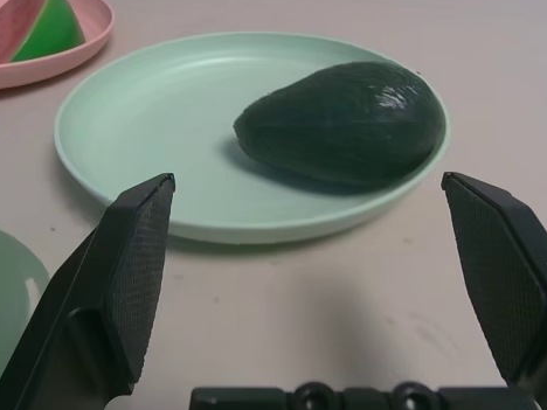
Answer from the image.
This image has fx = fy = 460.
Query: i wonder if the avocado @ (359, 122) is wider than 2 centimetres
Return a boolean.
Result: True
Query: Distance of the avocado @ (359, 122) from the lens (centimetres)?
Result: Estimated at 18.9 centimetres.
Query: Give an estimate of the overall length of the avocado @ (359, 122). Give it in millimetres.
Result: It's about 93 millimetres long.
